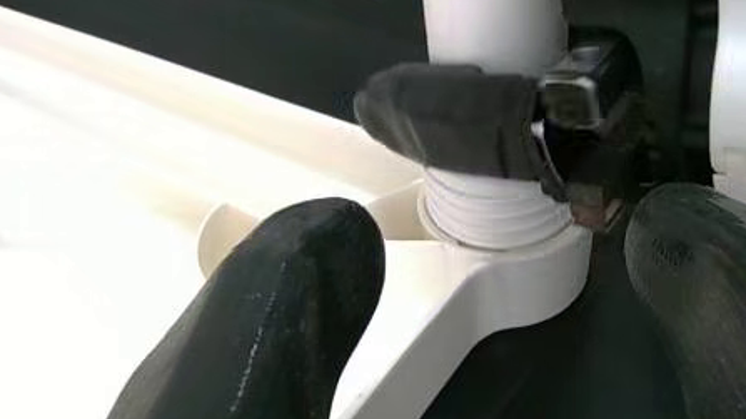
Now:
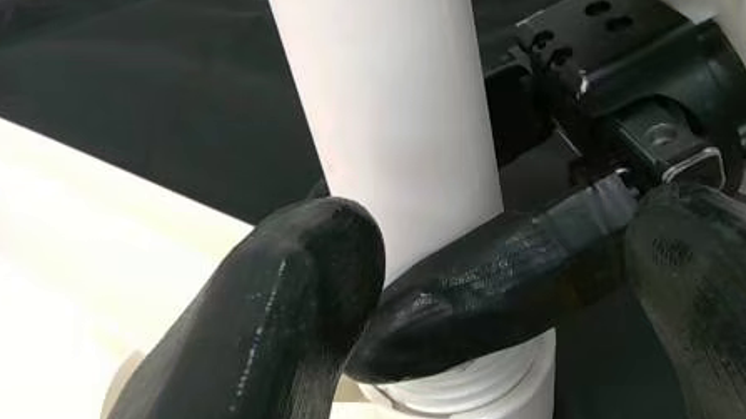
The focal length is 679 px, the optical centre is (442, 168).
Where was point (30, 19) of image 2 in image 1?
out of view
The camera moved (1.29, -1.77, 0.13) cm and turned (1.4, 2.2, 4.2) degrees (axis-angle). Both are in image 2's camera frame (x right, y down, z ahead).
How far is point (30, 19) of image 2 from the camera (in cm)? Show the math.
Same point in image 1: out of view, so can't triangulate
Depth ≈ 47.9 cm
